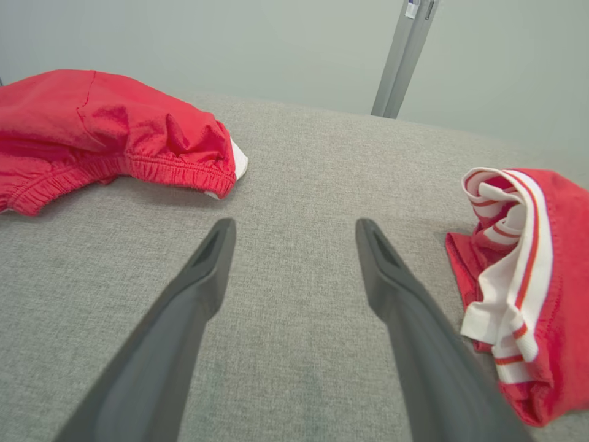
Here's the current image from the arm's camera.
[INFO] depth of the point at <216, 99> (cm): 39
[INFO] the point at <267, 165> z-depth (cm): 27
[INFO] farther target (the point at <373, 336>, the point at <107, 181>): point at <107, 181>
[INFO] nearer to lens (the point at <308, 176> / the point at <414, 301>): point at <414, 301>
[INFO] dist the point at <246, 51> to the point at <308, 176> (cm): 53
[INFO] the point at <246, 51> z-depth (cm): 66
